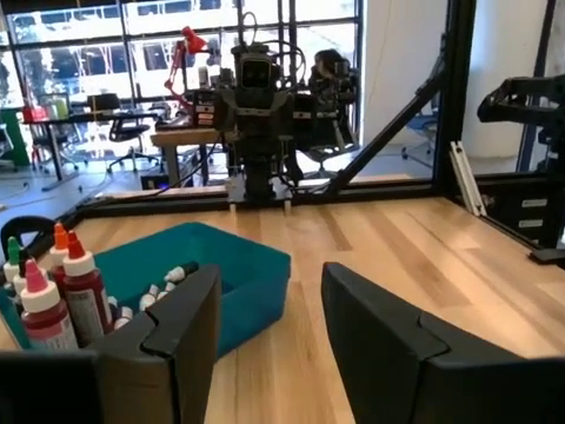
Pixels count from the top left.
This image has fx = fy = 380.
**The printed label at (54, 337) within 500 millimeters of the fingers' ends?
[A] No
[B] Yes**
[B] Yes

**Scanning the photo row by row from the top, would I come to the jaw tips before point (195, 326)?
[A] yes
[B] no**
[A] yes

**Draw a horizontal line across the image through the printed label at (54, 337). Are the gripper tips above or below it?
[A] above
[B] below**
[A] above

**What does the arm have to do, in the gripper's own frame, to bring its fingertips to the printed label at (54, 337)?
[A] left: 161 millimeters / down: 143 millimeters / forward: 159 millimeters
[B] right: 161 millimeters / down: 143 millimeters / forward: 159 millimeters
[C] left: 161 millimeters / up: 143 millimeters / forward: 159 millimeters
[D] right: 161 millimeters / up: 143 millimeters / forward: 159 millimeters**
[A] left: 161 millimeters / down: 143 millimeters / forward: 159 millimeters

